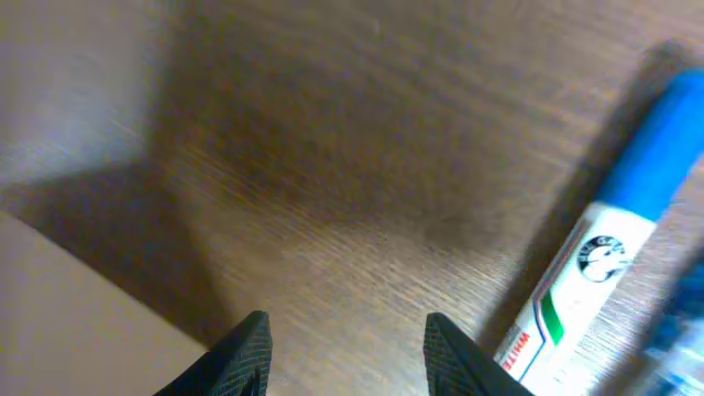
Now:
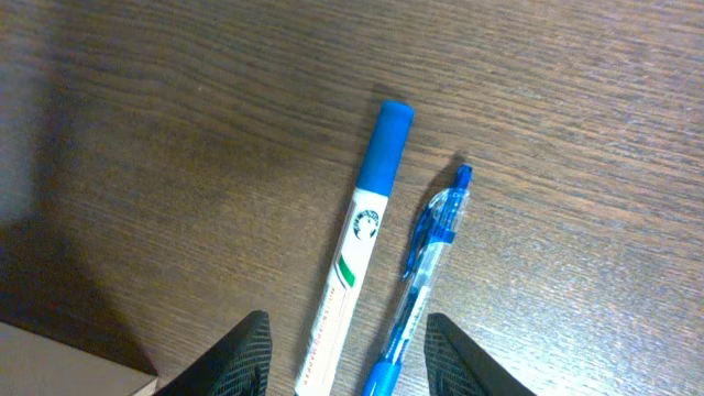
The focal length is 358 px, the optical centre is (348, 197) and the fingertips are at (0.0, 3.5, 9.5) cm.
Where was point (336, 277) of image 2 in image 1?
[534, 321]
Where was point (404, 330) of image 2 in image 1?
out of view
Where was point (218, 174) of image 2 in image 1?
[381, 147]
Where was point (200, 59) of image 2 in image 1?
out of view
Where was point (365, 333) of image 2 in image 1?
out of view
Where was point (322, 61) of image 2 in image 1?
[578, 3]
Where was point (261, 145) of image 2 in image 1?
[452, 119]
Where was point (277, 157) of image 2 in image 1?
[475, 140]
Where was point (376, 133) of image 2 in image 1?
[648, 123]
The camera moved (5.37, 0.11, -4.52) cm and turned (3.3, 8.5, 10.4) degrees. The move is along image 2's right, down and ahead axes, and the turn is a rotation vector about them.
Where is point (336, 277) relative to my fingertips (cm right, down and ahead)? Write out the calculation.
In image 1: (534, 321)
Lens distortion: small
Without the rotation = (534, 321) rotated by (-3.3, -8.5, -10.4) degrees = (494, 306)
Parallax in x = 494 - 336 = 158 px
Pixels from centre = 494 - 348 = 146 px
Depth = (focal length * move right - pixels from centre * move ahead) / parallax = (358 * 5.37 - 146 * (-4.52)) / 158 = (1922.46 - (-659.92)) / 158 = 2582.38 / 158 = 16.3 cm
Right of the camera = (x - centre x) * depth / focal length = (336 - 348) * 16.3 / 358 = -0.5 cm
Down from the camera = (y - centre y) * depth / focal length = (277 - 197) * 16.3 / 358 = 3.6 cm
From the fingertips = (right, down, depth) - fingertips = (-0.5, 3.6, 16.3) - (0.0, 3.5, 9.5) = (-0.5, 0.1, 6.8) cm
Would closing now pinch that exact spot? no
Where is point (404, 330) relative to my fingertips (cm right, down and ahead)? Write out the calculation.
In image 1: out of view, so can't triangulate
Estimated depth ≈ 15.0 cm
Right of the camera = (x - centre x) * depth / focal length = (404 - 348) * 15.0 / 358 = 2.3 cm
Down from the camera = (y - centre y) * depth / focal length = (330 - 197) * 15.0 / 358 = 5.6 cm
From the fingertips = (right, down, depth) - fingertips = (2.3, 5.6, 15.0) - (0.0, 3.5, 9.5) = (2.3, 2.1, 5.5) cm
Would closing now pinch that exact spot? no
